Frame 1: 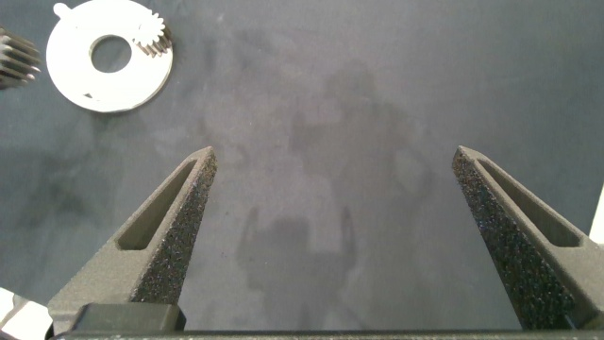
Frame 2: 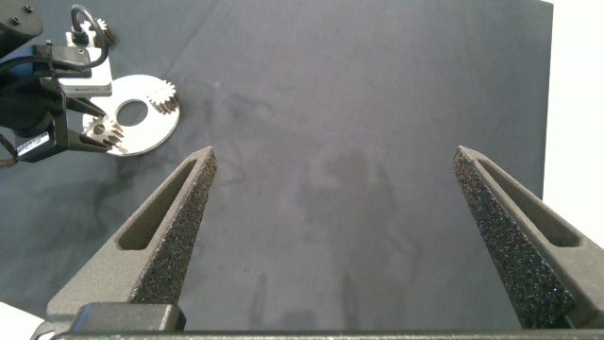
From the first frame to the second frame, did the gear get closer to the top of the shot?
no
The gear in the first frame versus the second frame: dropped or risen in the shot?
risen
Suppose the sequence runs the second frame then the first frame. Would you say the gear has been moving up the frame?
yes
